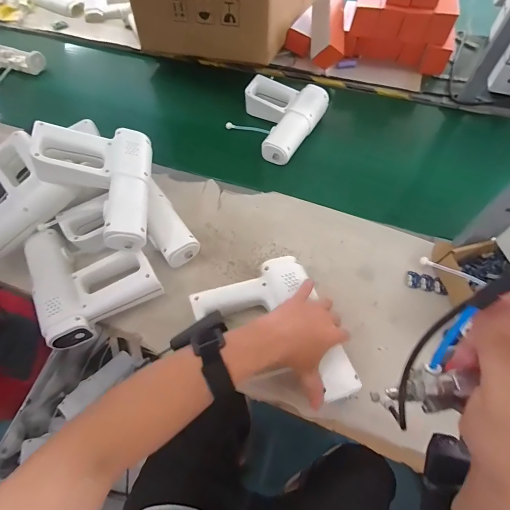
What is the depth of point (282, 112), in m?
0.70
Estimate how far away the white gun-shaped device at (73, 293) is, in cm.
54.0
